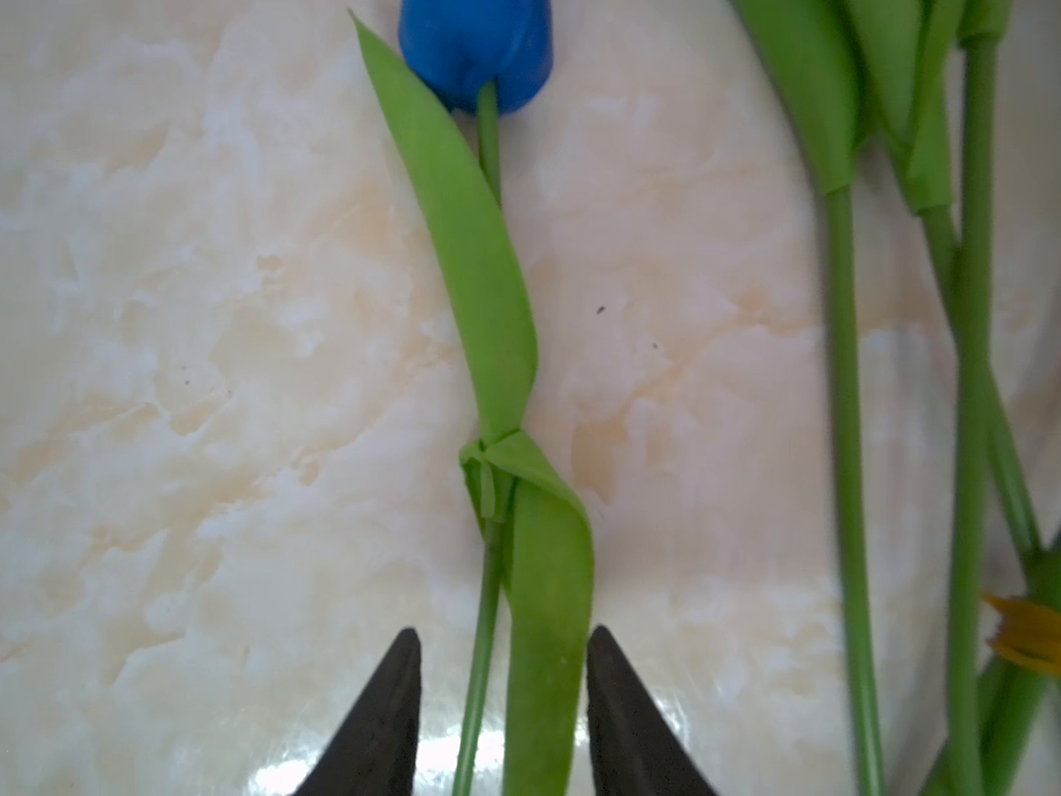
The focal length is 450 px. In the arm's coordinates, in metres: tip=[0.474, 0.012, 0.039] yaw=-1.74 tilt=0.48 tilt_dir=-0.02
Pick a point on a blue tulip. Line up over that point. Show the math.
Blue tulip: at (467, 42)
Spot straight below the gripper: (503, 603)
Gap right in the picture ≈ -0.006 m
Gap up in the picture ≈ 0.121 m
Picture right, in the arm's axes = (cos(yaw), sin(yaw)) = (cos(-1.74), sin(-1.74)) = (-0.168, -0.986)
Picture up, in the arm's axes = (-sin(yaw), cos(yaw)) = (0.986, -0.168)
Move = gap right * picture right + gap up * picture up = -0.006 * (-0.168, -0.986) + 0.121 * (0.986, -0.168) = (0.120, -0.014) m
Goal = tip + move = (0.474, 0.012) + (0.120, -0.014) = (0.594, -0.002) m
Distance to move = sqrt(0.120^2 + (-0.014)^2) = 0.121 m
Lined up before moving (within 0.02 m)? 0.121 >= 0.02, so no
